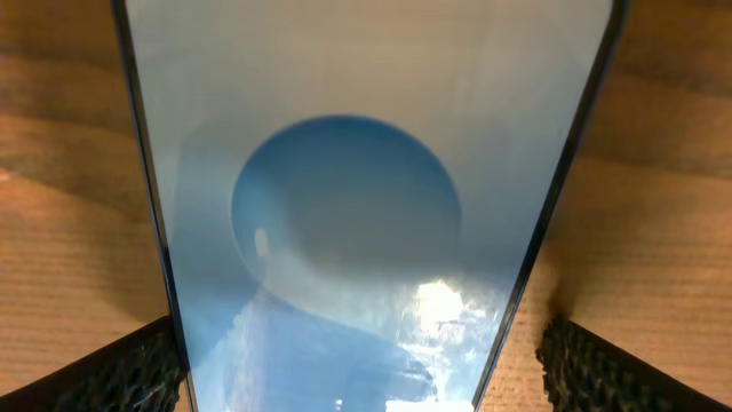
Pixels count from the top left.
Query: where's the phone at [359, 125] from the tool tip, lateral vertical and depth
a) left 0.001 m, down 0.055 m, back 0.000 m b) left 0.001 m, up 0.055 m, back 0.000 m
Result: b)
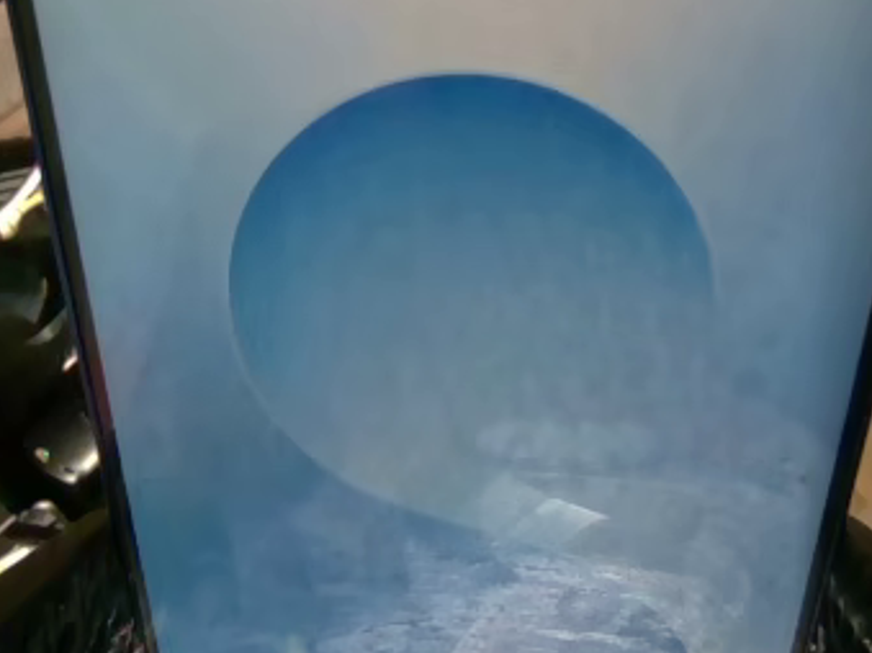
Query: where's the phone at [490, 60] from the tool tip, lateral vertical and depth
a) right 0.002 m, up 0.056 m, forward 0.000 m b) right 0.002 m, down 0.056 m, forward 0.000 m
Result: a)
